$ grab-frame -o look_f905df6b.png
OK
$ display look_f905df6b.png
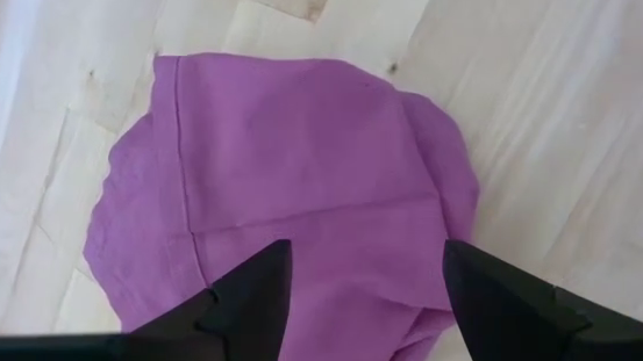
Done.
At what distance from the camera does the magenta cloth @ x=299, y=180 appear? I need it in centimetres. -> ~16.0 cm
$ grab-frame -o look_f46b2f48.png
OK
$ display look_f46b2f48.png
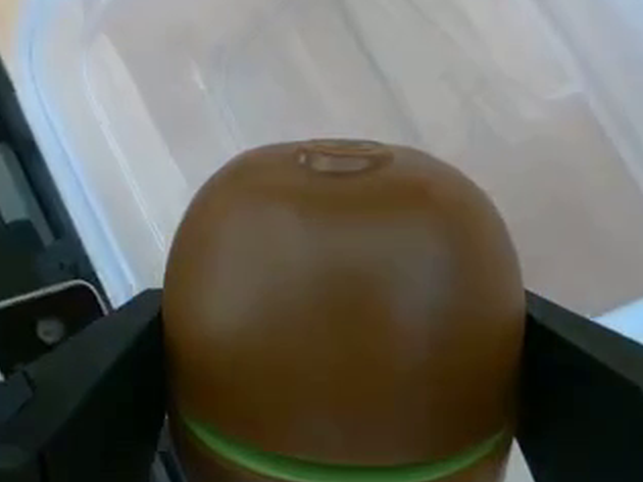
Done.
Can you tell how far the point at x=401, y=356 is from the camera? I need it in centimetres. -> ~8.2 cm
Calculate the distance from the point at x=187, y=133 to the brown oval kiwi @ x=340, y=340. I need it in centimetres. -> ~12.5 cm
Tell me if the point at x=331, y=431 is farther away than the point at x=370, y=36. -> No
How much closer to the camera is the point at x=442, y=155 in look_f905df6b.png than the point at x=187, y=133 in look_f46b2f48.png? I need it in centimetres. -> 3.9 cm
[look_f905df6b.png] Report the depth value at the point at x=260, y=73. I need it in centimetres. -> ~15.7 cm
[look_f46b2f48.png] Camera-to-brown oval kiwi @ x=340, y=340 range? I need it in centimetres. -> ~8.2 cm
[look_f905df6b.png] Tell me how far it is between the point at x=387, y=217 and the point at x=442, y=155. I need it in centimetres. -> ~3.4 cm
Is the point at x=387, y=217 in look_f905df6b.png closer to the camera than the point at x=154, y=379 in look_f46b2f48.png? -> No
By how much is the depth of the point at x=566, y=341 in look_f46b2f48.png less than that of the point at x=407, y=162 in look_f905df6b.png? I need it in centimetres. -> 6.0 cm
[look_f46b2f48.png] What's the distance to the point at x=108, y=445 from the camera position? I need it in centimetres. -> ~7.6 cm
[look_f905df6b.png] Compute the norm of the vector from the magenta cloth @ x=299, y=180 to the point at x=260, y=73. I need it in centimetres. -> ~4.7 cm
